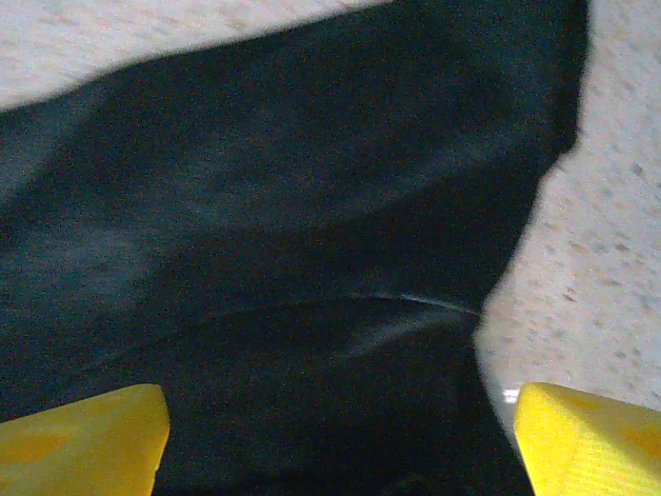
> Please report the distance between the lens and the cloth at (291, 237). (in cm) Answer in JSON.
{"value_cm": 14.5}
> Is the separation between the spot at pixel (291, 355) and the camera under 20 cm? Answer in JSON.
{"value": true}
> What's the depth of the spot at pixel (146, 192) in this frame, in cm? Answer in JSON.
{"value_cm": 15.4}
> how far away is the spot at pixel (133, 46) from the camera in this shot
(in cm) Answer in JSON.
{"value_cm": 15.0}
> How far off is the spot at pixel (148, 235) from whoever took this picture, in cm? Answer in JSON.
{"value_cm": 15.5}
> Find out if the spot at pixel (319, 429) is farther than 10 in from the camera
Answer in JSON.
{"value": false}
